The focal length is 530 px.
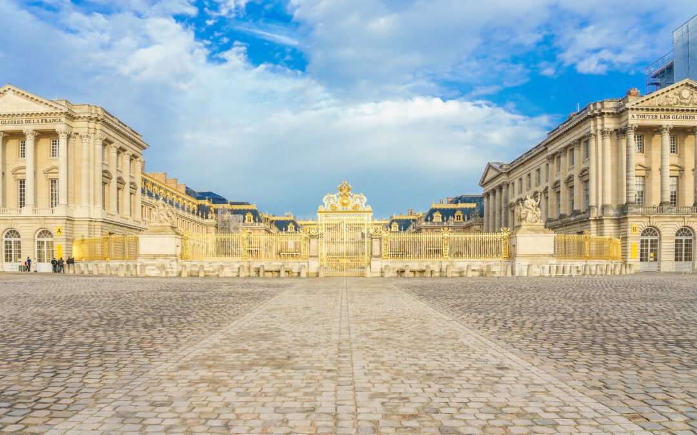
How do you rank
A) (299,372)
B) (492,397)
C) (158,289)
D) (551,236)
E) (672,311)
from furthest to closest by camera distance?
(551,236)
(158,289)
(672,311)
(299,372)
(492,397)

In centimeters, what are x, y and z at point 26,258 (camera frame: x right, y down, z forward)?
(-2755, 353, 4547)

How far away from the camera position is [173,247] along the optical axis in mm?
28484

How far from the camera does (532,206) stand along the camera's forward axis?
28125 mm

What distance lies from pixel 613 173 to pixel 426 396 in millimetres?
49181

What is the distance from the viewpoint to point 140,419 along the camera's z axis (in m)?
4.68

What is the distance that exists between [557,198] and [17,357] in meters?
59.0

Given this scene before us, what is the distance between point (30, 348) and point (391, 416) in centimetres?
590

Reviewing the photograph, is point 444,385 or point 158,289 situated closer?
point 444,385

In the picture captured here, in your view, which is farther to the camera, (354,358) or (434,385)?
(354,358)

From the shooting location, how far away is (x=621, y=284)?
21.4 m

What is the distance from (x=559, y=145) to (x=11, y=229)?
53507 millimetres

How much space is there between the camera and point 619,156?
157 ft

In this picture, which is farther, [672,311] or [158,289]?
[158,289]

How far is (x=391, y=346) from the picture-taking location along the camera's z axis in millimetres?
7965

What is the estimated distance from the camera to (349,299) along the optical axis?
15.2m

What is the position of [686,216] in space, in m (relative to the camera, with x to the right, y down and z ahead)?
(28.61, -0.05, 44.97)

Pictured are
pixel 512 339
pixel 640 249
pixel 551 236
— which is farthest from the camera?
pixel 640 249

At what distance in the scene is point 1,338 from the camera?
28.7ft

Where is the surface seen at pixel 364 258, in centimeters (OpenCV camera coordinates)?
(90, 222, 2906)

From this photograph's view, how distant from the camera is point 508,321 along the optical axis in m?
10.5

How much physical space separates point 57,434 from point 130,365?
8.02ft

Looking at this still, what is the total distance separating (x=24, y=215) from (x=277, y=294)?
38.6 metres
